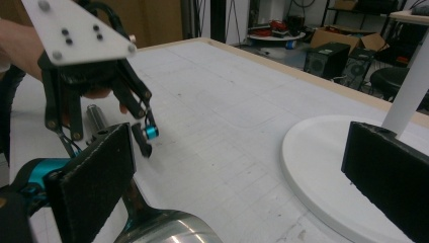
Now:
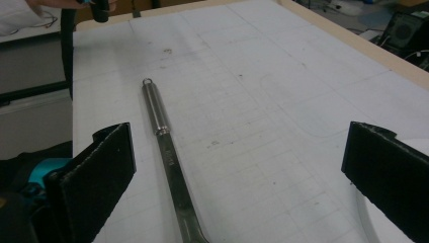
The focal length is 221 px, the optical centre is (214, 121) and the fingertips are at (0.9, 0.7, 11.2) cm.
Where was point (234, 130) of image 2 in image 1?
[175, 132]
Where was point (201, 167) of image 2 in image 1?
[147, 163]
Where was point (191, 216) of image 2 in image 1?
[138, 197]
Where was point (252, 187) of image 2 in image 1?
[193, 171]
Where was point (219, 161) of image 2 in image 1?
[163, 157]
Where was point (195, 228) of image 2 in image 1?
[141, 204]
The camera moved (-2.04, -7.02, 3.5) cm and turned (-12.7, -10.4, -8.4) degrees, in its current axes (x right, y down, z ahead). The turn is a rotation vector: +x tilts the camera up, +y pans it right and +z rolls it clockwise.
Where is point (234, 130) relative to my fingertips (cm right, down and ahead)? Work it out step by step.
In image 1: (175, 132)
Lens distortion: small
Corrected for the turn = (175, 132) rotated by (12.7, 10.4, 8.4) degrees = (218, 80)
Parallax in y = 80 - 130 = -50 px
Pixels from centre = 80 - 121 = -41 px
Depth = (focal length × move down - pixels from centre × move ahead) / parallax = (221 × (-7.02) - (-41) × 3.5) / (-50) = (-1551.42 - (-143.5)) / (-50) = -1407.92 / (-50) = 28.2 cm
Right of the camera = (x - centre x) × depth / focal length = (234 - 214) × 28.2 / 221 = 2.6 cm
Down from the camera = (y - centre y) × depth / focal length = (130 - 121) × 28.2 / 221 = 1.1 cm
From the fingertips = (right, down, depth) - fingertips = (2.6, 1.1, 28.2) - (0.9, 0.7, 11.2) = (1.7, 0.4, 17.0) cm
Between the fingers? no
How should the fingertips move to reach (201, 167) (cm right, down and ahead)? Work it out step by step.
In image 1: (147, 163)
Lens distortion: small
Corrected for the turn = (147, 163) rotated by (12.7, 10.4, 8.4) degrees = (188, 106)
Parallax in y = 106 - 167 = -61 px
Pixels from centre = 106 - 121 = -15 px
Depth = (focal length × move down - pixels from centre × move ahead) / parallax = (221 × (-7.02) - (-15) × 3.5) / (-61) = (-1551.42 - (-52.5)) / (-61) = -1498.92 / (-61) = 24.6 cm
Right of the camera = (x - centre x) × depth / focal length = (201 - 214) × 24.6 / 221 = -1.4 cm
Down from the camera = (y - centre y) × depth / focal length = (167 - 121) × 24.6 / 221 = 5.1 cm
From the fingertips = (right, down, depth) - fingertips = (-1.4, 5.1, 24.6) - (0.9, 0.7, 11.2) = (-2.3, 4.4, 13.4) cm
Between the fingers? no
